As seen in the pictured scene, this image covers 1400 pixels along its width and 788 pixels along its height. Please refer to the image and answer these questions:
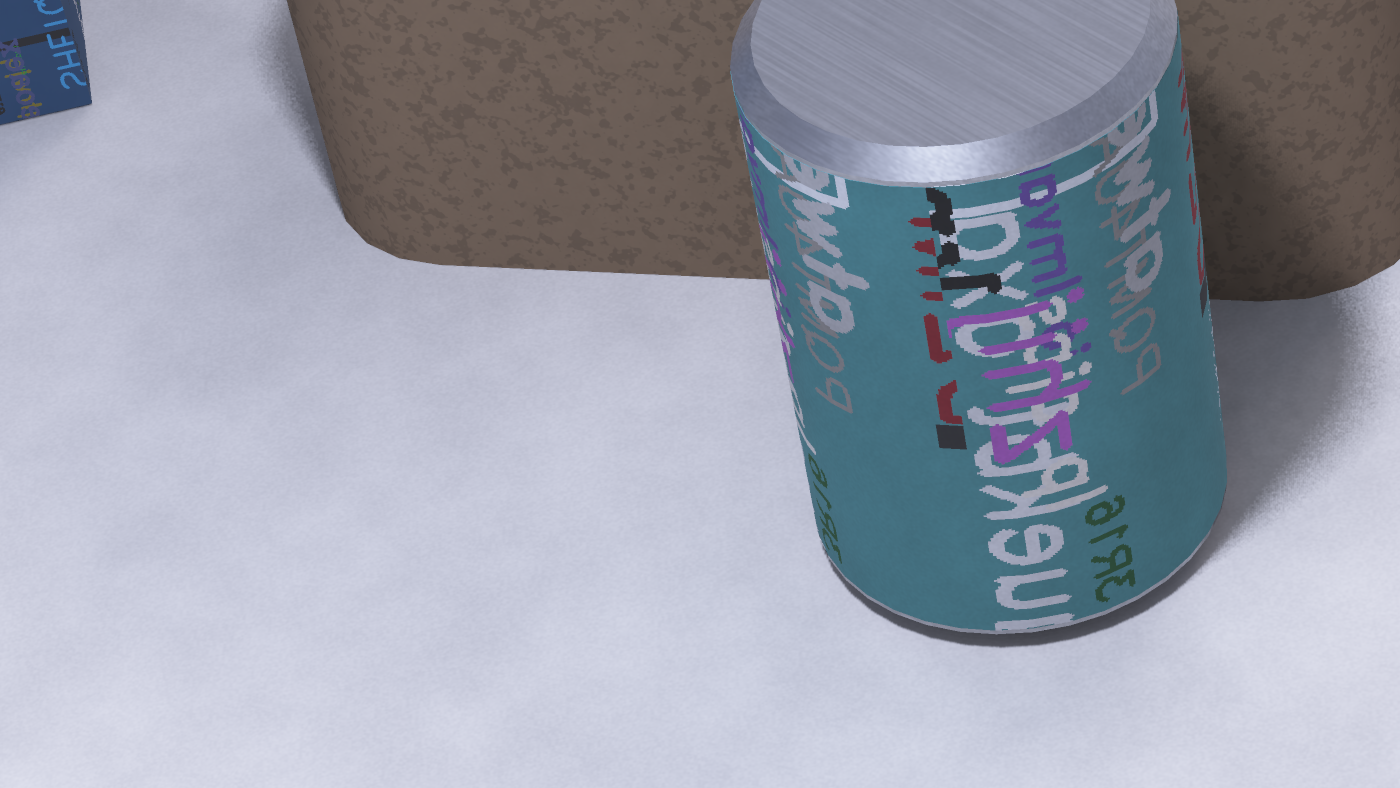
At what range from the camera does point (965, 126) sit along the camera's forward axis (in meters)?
0.75

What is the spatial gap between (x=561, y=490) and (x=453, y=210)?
0.07 m

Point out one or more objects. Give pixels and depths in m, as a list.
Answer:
- can (988, 297): 0.763 m

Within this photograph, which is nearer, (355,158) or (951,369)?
(951,369)

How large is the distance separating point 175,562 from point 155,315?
72 millimetres

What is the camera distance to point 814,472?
2.689 ft

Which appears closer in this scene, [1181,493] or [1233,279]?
[1181,493]

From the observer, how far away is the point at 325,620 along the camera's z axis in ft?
2.79

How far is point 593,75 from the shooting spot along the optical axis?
34.48 inches

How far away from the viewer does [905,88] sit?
0.76 m

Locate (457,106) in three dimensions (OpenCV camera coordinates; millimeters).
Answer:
(-46, -54, 889)

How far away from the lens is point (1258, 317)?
871mm

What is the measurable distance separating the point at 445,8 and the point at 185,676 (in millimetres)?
133

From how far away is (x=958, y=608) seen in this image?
812 mm

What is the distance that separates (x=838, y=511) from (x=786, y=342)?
34 millimetres

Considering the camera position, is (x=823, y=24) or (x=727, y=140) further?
(x=727, y=140)

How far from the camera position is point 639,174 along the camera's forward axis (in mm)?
890

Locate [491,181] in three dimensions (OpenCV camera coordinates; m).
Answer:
(-0.040, -0.041, 0.900)
